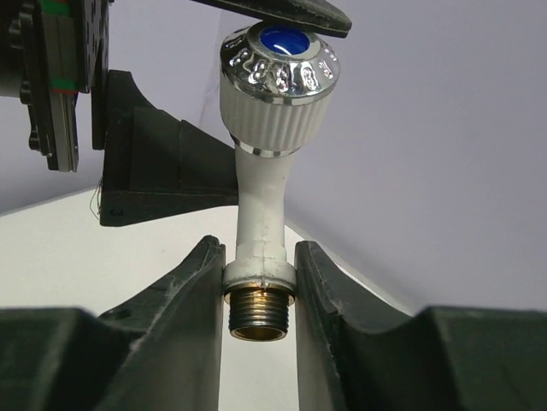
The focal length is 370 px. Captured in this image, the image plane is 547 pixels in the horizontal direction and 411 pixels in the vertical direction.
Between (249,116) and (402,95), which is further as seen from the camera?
(402,95)

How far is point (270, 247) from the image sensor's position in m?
0.135

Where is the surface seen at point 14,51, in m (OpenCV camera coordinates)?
(-0.086, -0.051, 0.119)

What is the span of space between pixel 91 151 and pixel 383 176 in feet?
1.744

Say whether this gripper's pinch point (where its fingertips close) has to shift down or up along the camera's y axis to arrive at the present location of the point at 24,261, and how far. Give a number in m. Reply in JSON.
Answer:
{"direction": "down", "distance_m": 0.061}

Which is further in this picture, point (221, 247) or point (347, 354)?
point (221, 247)

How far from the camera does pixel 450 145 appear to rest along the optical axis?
1.767ft

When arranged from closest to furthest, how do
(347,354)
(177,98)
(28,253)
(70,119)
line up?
(347,354) < (70,119) < (28,253) < (177,98)

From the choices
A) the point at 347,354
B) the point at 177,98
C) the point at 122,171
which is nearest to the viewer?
the point at 347,354

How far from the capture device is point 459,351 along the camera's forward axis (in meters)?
0.034

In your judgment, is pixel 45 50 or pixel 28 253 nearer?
pixel 45 50

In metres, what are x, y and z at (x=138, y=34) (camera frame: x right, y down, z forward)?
(-0.233, -0.293, 0.624)

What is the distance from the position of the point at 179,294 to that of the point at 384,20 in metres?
0.569

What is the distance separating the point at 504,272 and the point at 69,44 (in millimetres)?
615

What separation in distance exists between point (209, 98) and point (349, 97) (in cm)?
34.6

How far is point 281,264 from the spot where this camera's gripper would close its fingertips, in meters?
0.022

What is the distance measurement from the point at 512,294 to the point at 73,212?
27.62 inches

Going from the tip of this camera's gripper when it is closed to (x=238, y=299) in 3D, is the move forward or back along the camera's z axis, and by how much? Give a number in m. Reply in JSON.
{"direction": "back", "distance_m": 0.028}

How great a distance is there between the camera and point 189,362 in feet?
0.271

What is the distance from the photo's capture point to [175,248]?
605 millimetres

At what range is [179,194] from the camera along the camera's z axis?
6.29 inches

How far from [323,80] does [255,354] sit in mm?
440

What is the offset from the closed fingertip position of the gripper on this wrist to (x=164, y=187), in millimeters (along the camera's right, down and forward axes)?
(-42, -26, 8)

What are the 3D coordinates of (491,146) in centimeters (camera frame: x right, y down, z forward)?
(29.9, -8.0, 50.6)

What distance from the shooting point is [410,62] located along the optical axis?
537mm

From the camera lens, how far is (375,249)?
2.209 feet

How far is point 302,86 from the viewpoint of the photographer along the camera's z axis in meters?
0.119
